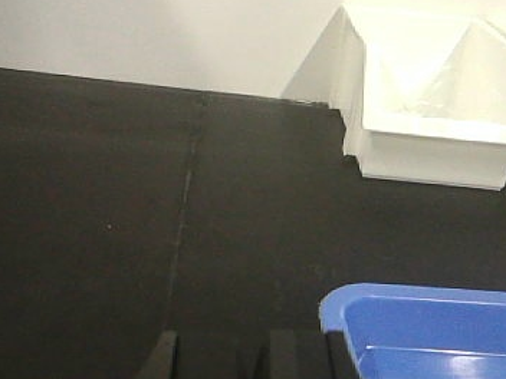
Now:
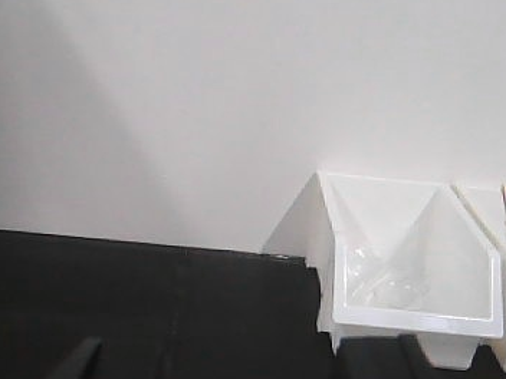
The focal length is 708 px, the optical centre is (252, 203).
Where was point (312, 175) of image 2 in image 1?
[337, 11]
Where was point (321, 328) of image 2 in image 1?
[347, 151]
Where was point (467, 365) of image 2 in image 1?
[501, 185]
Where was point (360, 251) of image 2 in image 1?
[386, 91]
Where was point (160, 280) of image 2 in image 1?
[176, 113]
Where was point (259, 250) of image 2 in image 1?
[279, 95]
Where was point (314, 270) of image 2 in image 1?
[337, 111]
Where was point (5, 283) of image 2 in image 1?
[14, 107]
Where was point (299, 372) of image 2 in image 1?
[325, 185]
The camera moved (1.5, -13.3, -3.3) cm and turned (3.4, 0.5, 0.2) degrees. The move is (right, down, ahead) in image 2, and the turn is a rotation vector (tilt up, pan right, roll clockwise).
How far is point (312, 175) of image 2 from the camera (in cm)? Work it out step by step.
Same point in image 1: (337, 11)
Lens distortion: small
Corrected for the turn = (337, 11) rotated by (-3.4, -0.5, -0.2) degrees = (329, 55)
Parallax in y = 55 - 175 = -120 px
Pixels from centre = 55 - 203 = -148 px
Depth = (focal length * move down - pixels from centre * move ahead) / parallax = (708 * (-13.3) - (-148) * (-3.3)) / (-120) = (-9416.4 - 488.4) / (-120) = -9904.8 / (-120) = 82.5 cm
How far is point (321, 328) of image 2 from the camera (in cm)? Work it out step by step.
Same point in image 1: (347, 151)
Lens distortion: small
Corrected for the turn = (347, 151) rotated by (-3.4, -0.5, -0.2) degrees = (340, 193)
Parallax in y = 193 - 328 = -135 px
Pixels from centre = 193 - 203 = -10 px
Depth = (focal length * move down - pixels from centre * move ahead) / parallax = (708 * (-13.3) - (-10) * (-3.3)) / (-135) = (-9416.4 - 33) / (-135) = -9449.4 / (-135) = 70.0 cm
